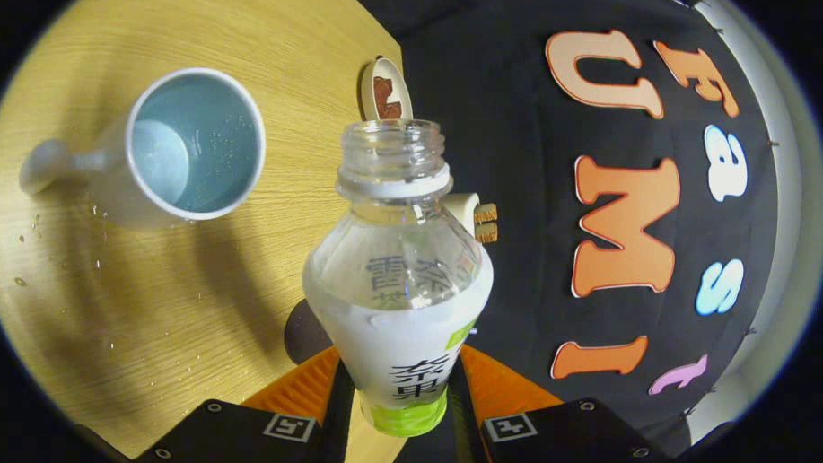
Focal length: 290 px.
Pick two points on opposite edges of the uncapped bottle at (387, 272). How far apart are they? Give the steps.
True span ≈ 5.5 cm
Opposite edges: (313, 250), (486, 301)
Apparent span = sqrt((486 - 313)^2 + (301 - 250)^2) = 180 px
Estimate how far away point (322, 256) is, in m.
0.086
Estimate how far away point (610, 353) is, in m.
0.544
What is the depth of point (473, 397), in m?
0.088
